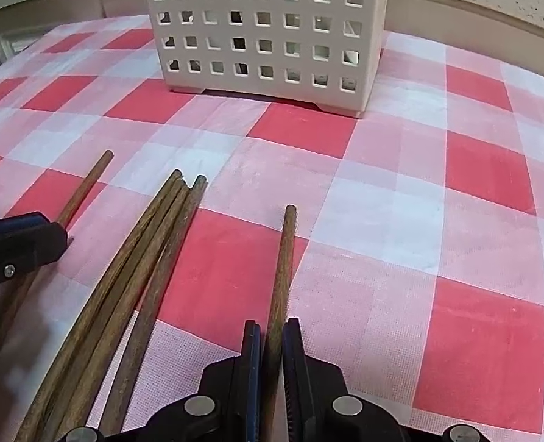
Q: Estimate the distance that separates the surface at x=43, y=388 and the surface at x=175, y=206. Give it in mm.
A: 99 mm
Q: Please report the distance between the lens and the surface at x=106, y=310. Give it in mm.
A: 135 mm
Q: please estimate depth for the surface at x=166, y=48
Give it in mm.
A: 225 mm
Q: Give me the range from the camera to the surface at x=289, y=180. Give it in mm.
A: 184 mm
